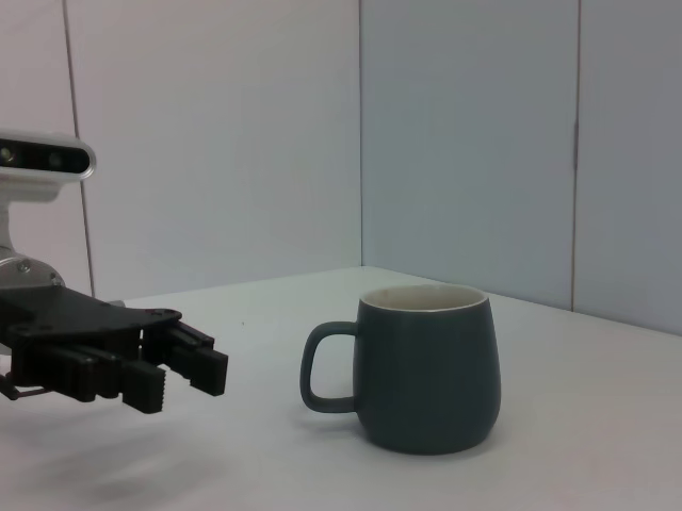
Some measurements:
Question: Give the depth of pixel (236, 159) relative to the camera.
[A] 125 cm
[B] 42 cm
[C] 60 cm
[D] 87 cm
Answer: D

Question: How much distance separates the camera from pixel (451, 134)?
[A] 122 cm
[B] 181 cm
[C] 82 cm
[D] 268 cm
Answer: C

Question: Camera-to-pixel (249, 490) range?
[A] 25 cm
[B] 35 cm
Answer: B

Question: Of the two, pixel (432, 32) and pixel (615, 32), which one is farther back?
[A] pixel (432, 32)
[B] pixel (615, 32)
Answer: A

Question: Is pixel (104, 178) or pixel (643, 195) the nearer one?
[A] pixel (643, 195)
[B] pixel (104, 178)
Answer: A

Question: What's the straight distance from pixel (104, 178) over to pixel (643, 195)?
[A] 13 cm
[B] 28 cm
[C] 60 cm
Answer: C

